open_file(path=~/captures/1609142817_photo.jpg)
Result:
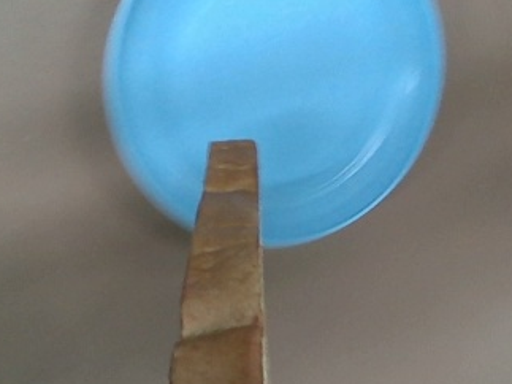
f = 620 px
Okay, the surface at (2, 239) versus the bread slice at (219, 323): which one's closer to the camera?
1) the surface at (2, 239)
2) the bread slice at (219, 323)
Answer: 2) the bread slice at (219, 323)
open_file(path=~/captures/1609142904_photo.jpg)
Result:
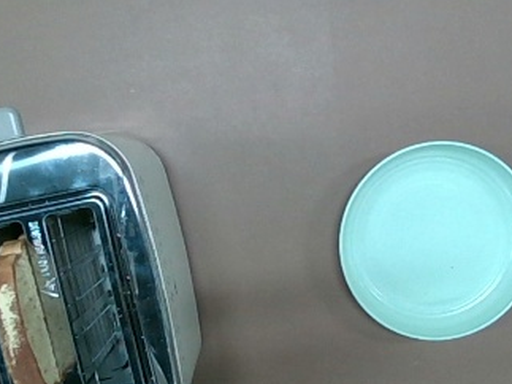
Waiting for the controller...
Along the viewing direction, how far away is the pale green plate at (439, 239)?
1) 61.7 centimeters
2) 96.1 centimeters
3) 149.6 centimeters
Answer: 1) 61.7 centimeters
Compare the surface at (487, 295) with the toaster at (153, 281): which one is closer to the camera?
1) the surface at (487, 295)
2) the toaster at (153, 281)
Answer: 2) the toaster at (153, 281)
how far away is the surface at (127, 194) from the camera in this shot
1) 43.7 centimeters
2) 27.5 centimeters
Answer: 1) 43.7 centimeters
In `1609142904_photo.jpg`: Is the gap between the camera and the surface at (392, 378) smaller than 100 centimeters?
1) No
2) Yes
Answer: 2) Yes
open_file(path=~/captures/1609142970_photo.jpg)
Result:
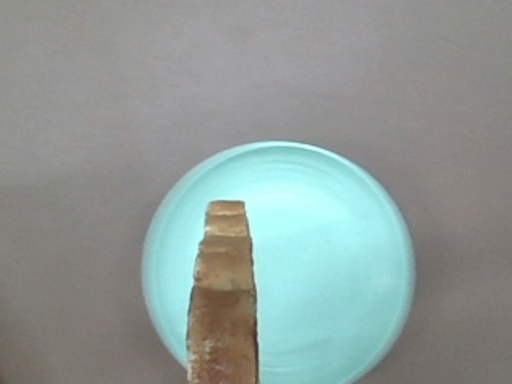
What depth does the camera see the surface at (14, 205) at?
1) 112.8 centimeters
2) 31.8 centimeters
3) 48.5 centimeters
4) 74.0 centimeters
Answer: 3) 48.5 centimeters
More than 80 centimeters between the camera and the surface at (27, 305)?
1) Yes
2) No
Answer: 2) No
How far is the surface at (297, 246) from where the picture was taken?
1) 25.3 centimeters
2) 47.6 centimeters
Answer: 2) 47.6 centimeters
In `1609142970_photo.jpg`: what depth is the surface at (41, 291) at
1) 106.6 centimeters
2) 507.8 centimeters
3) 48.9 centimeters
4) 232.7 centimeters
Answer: 3) 48.9 centimeters
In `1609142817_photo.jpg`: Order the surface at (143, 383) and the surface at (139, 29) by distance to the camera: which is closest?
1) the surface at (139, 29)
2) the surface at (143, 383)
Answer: 1) the surface at (139, 29)
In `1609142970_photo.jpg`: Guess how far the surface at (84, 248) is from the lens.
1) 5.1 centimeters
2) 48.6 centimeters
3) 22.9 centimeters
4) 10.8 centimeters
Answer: 2) 48.6 centimeters
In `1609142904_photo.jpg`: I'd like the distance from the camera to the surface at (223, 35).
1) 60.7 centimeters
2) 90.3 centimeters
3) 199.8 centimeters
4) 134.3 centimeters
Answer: 1) 60.7 centimeters
